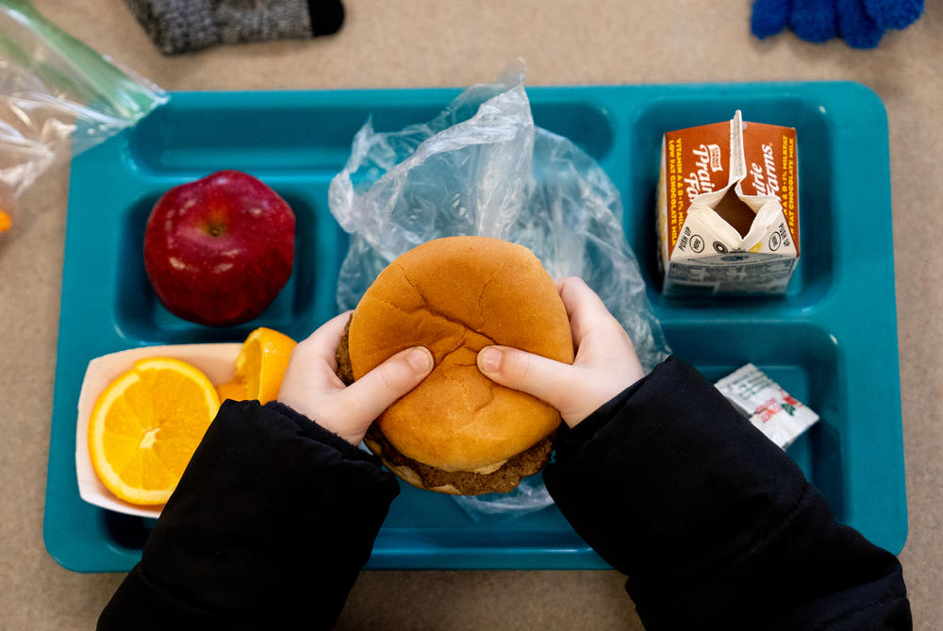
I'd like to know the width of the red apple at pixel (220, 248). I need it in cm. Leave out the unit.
7.3
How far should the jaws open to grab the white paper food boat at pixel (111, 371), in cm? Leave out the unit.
8.6
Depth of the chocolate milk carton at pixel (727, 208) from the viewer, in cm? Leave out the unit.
44.8
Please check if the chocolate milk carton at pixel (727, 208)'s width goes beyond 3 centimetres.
yes
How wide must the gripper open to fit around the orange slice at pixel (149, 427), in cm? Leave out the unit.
6.7
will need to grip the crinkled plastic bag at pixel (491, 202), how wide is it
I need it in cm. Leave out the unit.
17.9
